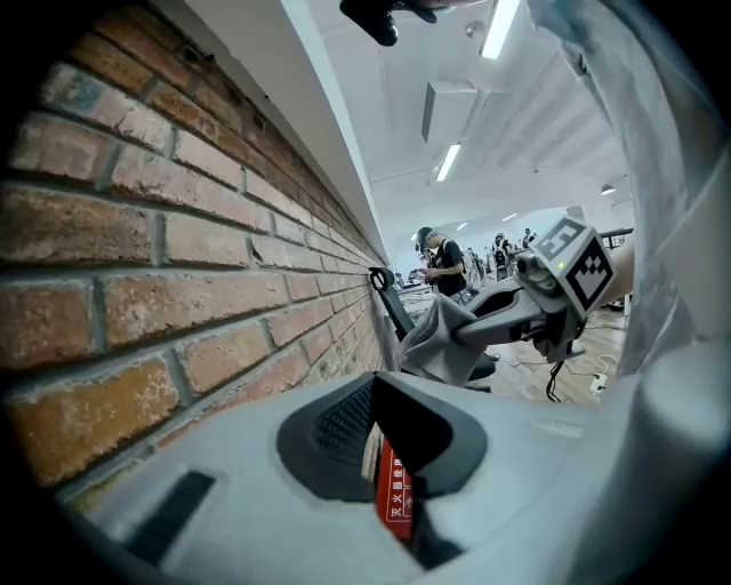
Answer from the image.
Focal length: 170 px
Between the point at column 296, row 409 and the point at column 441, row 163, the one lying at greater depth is the point at column 441, row 163.
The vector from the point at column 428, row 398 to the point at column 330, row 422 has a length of 48 millimeters.
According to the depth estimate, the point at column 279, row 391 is 197 millimeters from the camera.
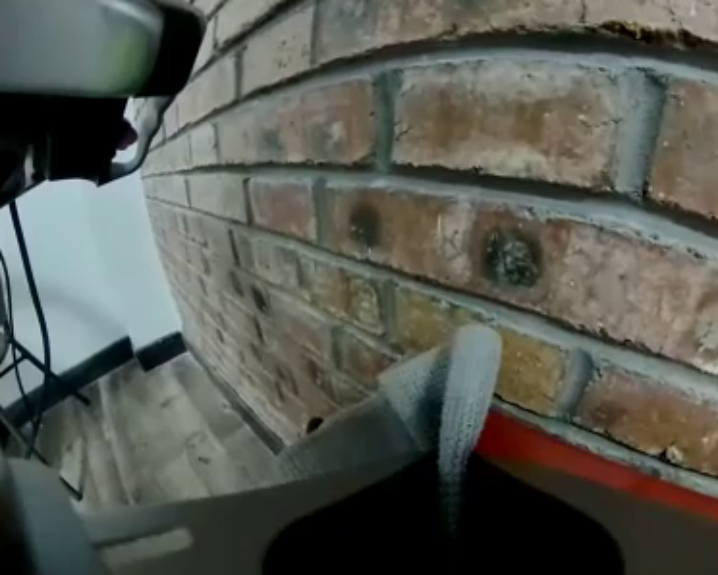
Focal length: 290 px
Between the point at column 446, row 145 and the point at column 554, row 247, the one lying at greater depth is the point at column 446, row 145.
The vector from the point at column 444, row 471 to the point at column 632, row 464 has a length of 118 millimeters.
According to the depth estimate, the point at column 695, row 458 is 64 millimeters from the camera.
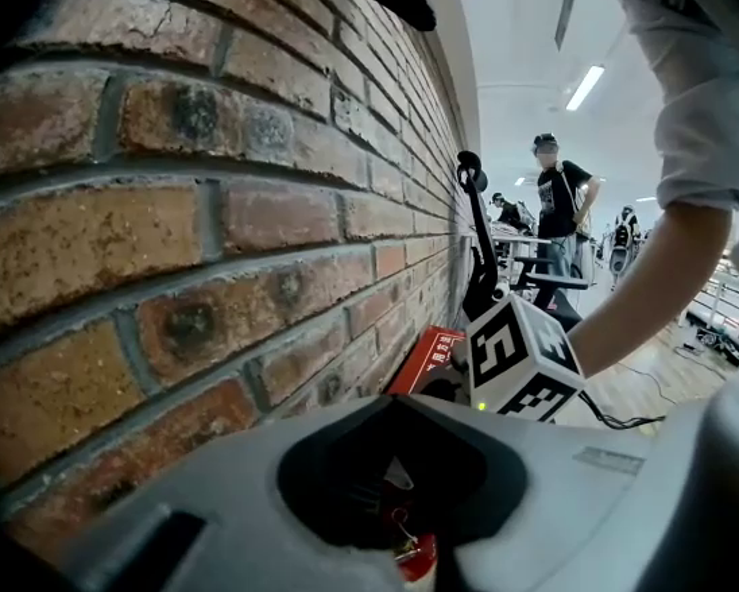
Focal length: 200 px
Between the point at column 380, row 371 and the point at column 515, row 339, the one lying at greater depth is the point at column 380, row 371.
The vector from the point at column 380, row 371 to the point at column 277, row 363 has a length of 215 millimeters.
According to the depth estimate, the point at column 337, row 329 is 220 millimeters from the camera.
